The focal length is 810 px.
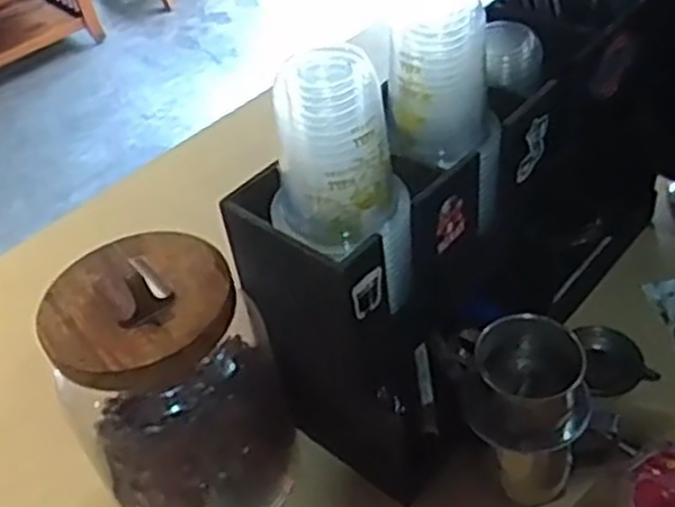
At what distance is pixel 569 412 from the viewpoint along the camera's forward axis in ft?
1.88

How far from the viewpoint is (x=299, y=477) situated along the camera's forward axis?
65.1 cm

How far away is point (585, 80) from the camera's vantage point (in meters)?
0.65

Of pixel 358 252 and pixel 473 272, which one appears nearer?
pixel 358 252

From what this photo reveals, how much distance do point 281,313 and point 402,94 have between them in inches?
6.84

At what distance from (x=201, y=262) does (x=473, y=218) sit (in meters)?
0.20

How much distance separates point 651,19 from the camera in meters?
0.71

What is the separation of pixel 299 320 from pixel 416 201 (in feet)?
0.38

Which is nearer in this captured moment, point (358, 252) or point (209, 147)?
point (358, 252)

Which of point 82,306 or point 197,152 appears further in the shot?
point 197,152

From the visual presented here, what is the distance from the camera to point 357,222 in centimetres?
51.1

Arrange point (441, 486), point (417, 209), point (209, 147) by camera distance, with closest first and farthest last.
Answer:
point (417, 209) → point (441, 486) → point (209, 147)

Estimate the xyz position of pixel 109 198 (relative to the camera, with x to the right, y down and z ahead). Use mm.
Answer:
(-256, -62, 922)

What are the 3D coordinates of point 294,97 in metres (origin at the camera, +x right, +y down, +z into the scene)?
(-0.026, -0.093, 0.481)

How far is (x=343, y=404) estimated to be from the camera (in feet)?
1.96

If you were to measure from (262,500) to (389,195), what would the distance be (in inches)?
9.86

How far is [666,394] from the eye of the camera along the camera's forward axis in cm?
67.8

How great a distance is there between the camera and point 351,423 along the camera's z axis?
1.997ft

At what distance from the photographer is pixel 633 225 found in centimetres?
80.0

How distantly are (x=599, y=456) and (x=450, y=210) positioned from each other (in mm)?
226

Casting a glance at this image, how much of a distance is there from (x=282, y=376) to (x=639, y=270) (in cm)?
38.5

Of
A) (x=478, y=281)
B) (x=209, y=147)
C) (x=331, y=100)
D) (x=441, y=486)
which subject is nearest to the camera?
(x=331, y=100)

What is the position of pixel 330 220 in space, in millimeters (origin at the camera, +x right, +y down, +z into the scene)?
(-5, -20, 509)
